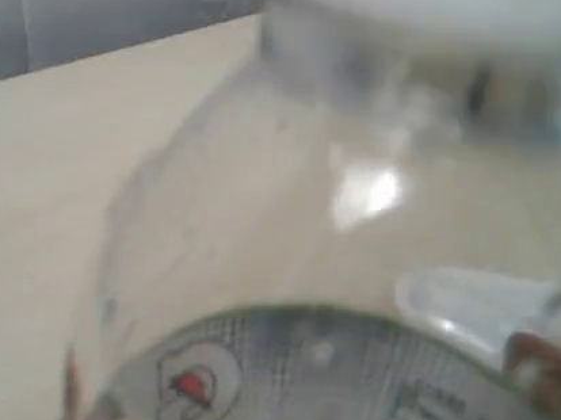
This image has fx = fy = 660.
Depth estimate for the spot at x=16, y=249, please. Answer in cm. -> 33.9 cm.
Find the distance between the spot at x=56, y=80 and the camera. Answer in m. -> 0.529 m.
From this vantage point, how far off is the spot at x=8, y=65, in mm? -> 573 mm, roughly.
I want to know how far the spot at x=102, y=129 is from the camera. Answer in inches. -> 18.3 in, roughly.
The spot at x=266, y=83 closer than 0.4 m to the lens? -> no
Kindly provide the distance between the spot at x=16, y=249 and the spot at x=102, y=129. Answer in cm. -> 14.8 cm or so.
